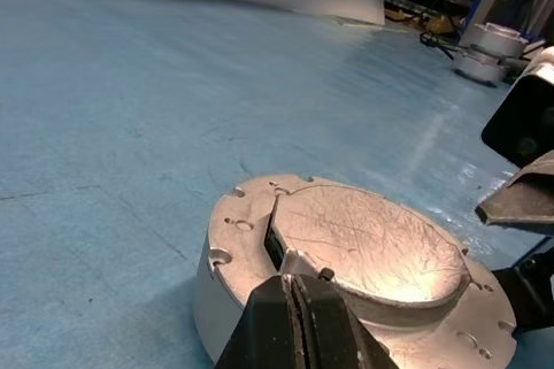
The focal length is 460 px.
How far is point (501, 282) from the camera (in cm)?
18.5
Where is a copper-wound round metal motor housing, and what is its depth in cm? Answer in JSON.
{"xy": [432, 304], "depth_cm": 12.1}
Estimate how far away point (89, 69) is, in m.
0.310
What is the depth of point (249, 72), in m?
0.427
